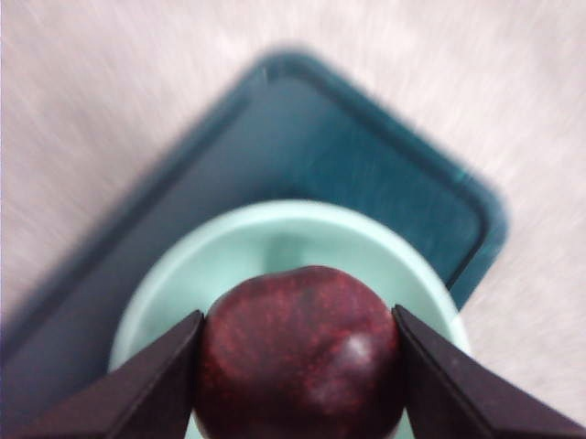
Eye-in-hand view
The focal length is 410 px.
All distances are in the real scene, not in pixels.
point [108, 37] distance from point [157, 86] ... 42 mm
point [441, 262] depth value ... 211 mm
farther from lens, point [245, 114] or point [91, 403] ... point [245, 114]
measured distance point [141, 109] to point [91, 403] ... 185 mm
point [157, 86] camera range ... 232 mm
